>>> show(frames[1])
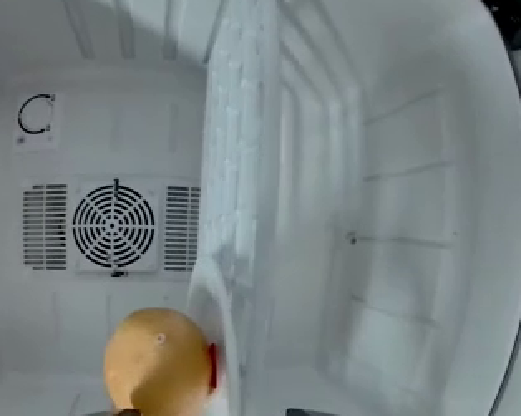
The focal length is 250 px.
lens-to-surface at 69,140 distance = 215 mm
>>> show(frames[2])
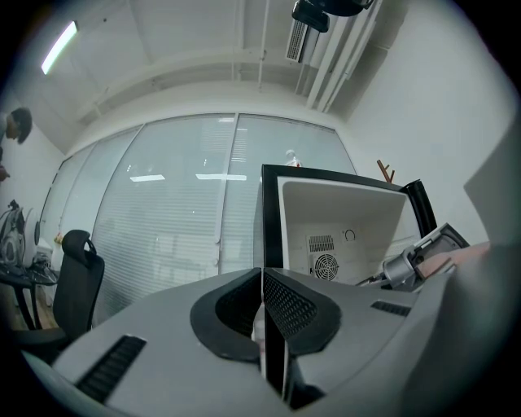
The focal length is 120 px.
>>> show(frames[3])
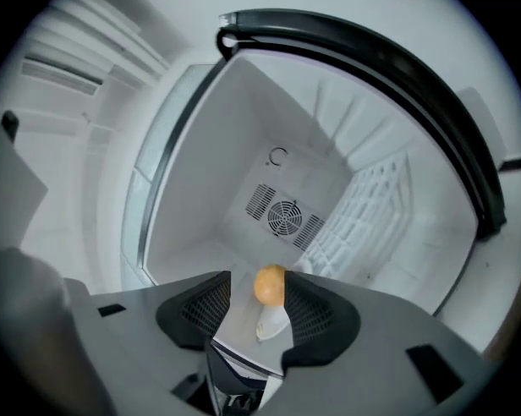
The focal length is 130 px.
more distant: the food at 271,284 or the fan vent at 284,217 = the fan vent
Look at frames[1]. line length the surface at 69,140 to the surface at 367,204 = 307 mm
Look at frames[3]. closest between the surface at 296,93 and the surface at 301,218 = the surface at 296,93
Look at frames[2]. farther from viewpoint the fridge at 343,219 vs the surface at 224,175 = the surface at 224,175
